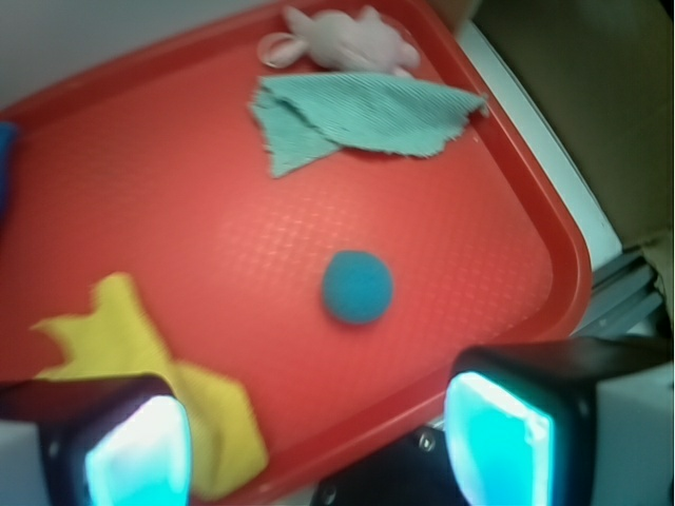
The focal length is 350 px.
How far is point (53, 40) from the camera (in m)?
0.230
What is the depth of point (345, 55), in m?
0.234
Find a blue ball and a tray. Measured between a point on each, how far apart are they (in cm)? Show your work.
Blue ball: pixel (358, 288), depth: about 18.2 cm
Tray: pixel (191, 201), depth: about 22.3 cm
Offset across the image: about 11.5 cm
Depth offset = 22.3 - 18.2 = 4.1 cm
Distance = sqrt(offset across the image^2 + depth offset^2) = sqrt(11.5^2 + 4.1^2) = 12.2 cm
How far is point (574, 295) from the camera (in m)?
0.212
